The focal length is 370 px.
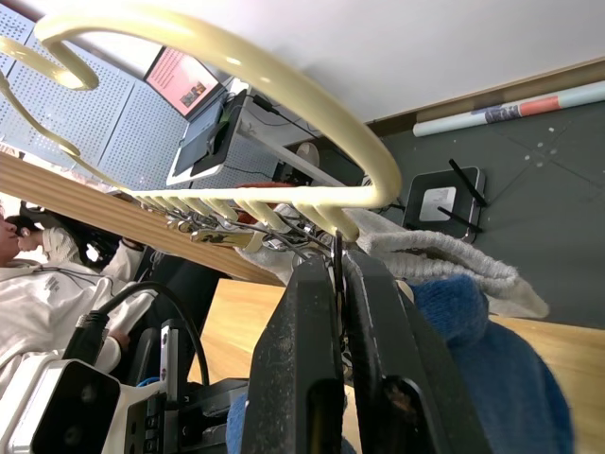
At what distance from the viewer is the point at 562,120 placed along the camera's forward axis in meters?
0.986

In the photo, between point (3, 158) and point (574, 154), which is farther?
point (574, 154)

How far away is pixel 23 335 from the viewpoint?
956 millimetres

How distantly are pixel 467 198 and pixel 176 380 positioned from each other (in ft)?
3.289

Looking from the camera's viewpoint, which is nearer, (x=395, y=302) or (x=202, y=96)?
(x=395, y=302)

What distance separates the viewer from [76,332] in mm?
198

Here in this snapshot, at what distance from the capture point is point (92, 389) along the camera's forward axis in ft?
0.558

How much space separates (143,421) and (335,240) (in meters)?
0.161

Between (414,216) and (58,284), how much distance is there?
1076 millimetres

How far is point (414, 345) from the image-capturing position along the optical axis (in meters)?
0.063

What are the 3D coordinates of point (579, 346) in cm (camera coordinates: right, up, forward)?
(19.3, -8.5, 25.6)

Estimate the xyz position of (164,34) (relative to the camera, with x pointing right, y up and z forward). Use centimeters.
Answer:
(-2.5, 3.5, 6.7)

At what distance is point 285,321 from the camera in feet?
0.228

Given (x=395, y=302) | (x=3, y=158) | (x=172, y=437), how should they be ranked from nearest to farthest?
(x=395, y=302)
(x=172, y=437)
(x=3, y=158)

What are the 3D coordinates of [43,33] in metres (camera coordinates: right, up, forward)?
(-0.065, 0.048, 0.091)

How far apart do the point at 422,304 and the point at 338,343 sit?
2.08 inches

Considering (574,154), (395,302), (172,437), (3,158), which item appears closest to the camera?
(395,302)

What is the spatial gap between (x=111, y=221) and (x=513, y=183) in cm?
100.1

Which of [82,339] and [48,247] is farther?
[48,247]

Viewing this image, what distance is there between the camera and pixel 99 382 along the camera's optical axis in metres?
0.176

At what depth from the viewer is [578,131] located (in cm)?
95.0

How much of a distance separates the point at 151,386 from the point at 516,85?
119.7cm

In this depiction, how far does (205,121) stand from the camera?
1.294 metres
